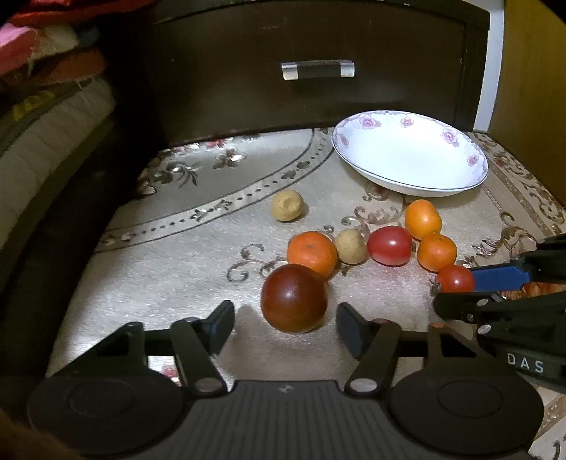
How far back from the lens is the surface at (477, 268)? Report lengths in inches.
5.7 inches
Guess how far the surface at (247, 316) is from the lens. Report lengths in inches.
6.6 inches
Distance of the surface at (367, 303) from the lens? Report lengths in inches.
6.6 inches
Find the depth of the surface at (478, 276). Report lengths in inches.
5.6 inches
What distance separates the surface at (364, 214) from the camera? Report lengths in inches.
8.9 inches
